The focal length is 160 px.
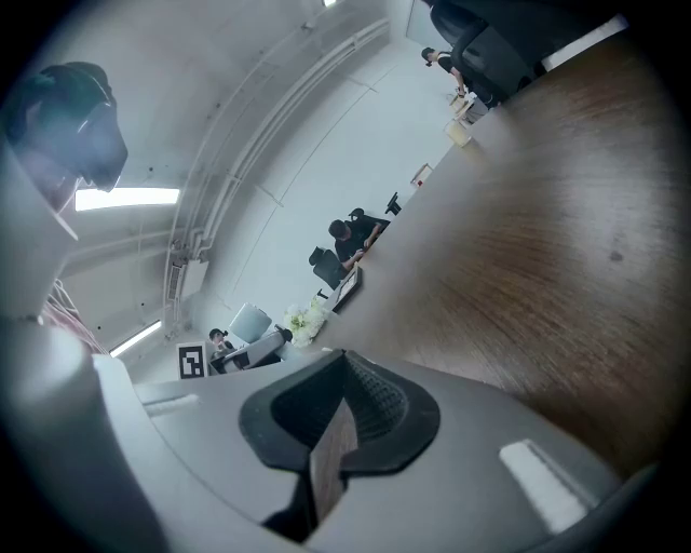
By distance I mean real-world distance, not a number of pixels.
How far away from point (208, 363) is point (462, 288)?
0.33 m

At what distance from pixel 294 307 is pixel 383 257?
0.31 m

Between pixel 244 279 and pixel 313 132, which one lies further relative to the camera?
pixel 244 279

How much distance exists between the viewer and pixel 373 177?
2253 millimetres

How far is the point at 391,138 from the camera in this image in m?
2.05

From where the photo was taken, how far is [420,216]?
13.51 inches

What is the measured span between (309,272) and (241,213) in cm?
168.0

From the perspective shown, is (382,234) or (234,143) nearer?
(382,234)

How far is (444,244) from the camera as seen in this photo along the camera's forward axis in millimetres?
186

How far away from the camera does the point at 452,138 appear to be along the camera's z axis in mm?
382

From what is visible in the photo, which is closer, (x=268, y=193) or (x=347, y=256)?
(x=347, y=256)

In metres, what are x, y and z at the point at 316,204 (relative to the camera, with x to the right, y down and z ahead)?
(-0.454, -1.022, 2.450)

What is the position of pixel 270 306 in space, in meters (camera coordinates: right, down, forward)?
(-1.509, 0.734, 3.065)

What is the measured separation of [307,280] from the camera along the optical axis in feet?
9.23

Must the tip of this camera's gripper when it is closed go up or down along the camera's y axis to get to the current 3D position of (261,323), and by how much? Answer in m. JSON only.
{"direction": "down", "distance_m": 0.033}

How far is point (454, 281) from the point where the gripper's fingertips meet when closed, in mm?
117

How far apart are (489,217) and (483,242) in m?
0.04

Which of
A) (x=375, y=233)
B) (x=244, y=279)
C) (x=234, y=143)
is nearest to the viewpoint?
(x=375, y=233)

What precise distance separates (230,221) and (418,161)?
3416 millimetres

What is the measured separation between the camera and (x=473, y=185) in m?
0.20

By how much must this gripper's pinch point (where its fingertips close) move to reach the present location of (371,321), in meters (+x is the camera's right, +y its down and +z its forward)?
(0.045, 0.023, 0.126)

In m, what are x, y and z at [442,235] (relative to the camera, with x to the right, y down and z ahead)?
(0.133, -0.047, 0.205)

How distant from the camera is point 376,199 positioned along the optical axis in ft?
7.67

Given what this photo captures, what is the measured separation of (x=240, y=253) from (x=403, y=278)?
335.5 centimetres

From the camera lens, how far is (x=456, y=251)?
0.16m

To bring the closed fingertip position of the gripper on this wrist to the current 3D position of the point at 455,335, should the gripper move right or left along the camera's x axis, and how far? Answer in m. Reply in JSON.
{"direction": "right", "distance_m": 0.084}

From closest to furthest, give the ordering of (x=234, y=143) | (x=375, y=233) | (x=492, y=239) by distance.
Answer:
(x=492, y=239) → (x=375, y=233) → (x=234, y=143)
